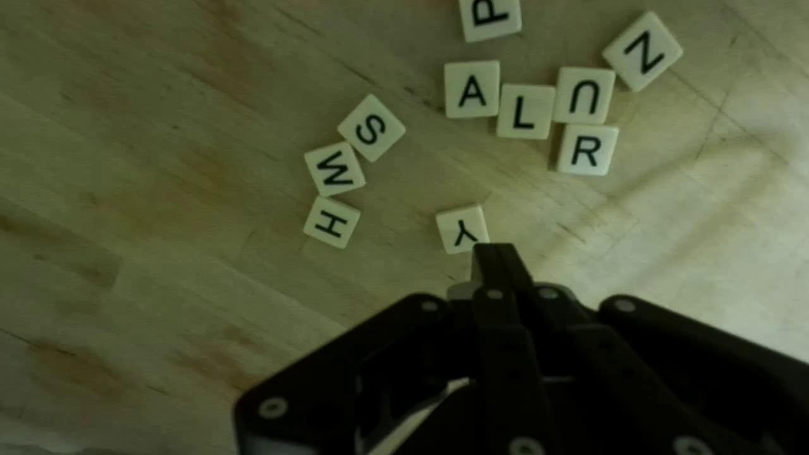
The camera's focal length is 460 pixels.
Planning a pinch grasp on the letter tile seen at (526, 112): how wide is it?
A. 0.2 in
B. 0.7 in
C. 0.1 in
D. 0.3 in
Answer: B. 0.7 in
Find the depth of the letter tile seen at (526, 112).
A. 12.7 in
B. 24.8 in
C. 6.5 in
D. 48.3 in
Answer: C. 6.5 in
